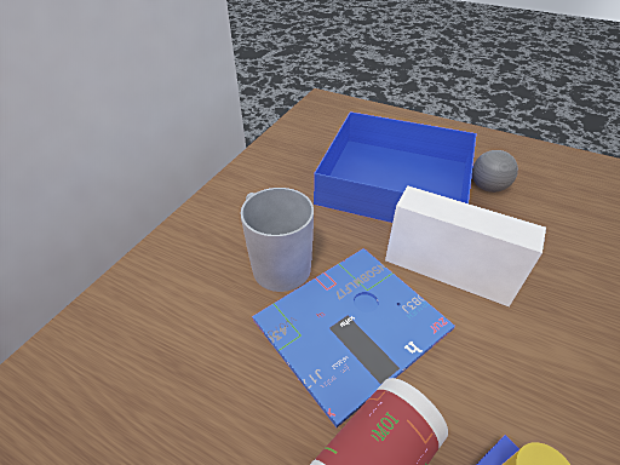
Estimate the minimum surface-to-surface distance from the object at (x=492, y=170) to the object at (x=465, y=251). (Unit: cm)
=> 15.5
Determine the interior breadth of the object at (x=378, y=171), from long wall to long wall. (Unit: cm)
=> 19.4
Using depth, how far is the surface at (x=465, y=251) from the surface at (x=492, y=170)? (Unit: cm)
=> 20.4
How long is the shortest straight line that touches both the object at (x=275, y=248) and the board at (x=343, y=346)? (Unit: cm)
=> 0.6
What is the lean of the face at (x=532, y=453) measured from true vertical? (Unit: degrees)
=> 90
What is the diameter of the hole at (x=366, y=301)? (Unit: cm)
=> 3.0
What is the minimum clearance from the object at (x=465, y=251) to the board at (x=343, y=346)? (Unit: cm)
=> 1.3
